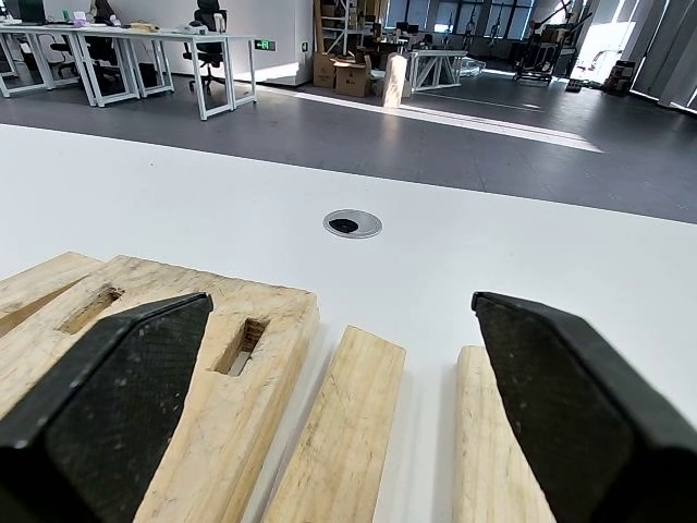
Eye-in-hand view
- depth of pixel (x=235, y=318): 18.0 cm
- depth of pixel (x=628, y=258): 31.0 cm
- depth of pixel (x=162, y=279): 20.3 cm
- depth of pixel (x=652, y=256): 31.5 cm
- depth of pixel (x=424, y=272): 27.2 cm
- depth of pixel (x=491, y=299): 9.0 cm
